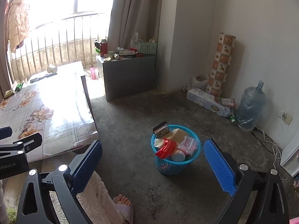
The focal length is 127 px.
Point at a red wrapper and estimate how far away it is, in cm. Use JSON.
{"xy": [165, 149], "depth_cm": 52.9}
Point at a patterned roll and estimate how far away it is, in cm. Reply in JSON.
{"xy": [220, 65], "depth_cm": 112.2}
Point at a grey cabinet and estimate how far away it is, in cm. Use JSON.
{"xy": [129, 75], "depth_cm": 121.4}
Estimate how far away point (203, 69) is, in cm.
156.3
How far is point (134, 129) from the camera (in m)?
0.960
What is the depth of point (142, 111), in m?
1.152
